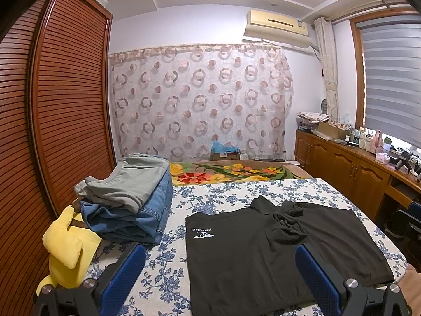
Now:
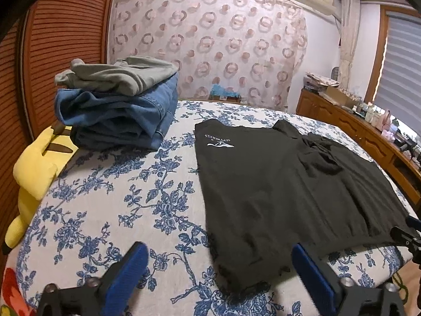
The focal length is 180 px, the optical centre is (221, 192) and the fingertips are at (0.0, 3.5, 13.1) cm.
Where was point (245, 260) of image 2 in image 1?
out of view
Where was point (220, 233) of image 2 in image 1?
[195, 302]
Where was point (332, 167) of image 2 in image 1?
[294, 238]
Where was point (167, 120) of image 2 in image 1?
[164, 217]
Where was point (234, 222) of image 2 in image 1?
[205, 295]
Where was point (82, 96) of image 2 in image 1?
[100, 210]
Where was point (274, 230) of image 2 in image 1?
[231, 298]
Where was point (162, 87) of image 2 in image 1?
[156, 193]
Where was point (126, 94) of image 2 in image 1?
[131, 211]
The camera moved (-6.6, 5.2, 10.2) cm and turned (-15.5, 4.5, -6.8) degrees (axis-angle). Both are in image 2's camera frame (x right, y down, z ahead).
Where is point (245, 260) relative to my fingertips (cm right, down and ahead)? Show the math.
In image 1: out of view, so can't triangulate
Estimated depth ≈ 11.5 cm
Right of the camera ≈ 1.7 cm
Down from the camera ≈ 4.5 cm
Offset = (right, down, depth) - fingertips = (1.7, 4.5, 11.5) - (0.0, 3.5, 13.1) = (1.7, 1.0, -1.6) cm
Between the fingers? yes
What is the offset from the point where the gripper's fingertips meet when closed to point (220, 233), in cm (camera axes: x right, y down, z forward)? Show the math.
In image 1: (195, 302)
Lens distortion: too large to triangulate
Estimated depth ≈ 13.8 cm
Right of the camera = (x - centre x) × depth / focal length = (220 - 221) × 13.8 / 180 = -0.1 cm
Down from the camera = (y - centre y) × depth / focal length = (233 - 192) × 13.8 / 180 = 3.1 cm
Offset = (right, down, depth) - fingertips = (-0.1, 3.1, 13.8) - (0.0, 3.5, 13.1) = (-0.1, -0.4, 0.7) cm
Between the fingers? maybe
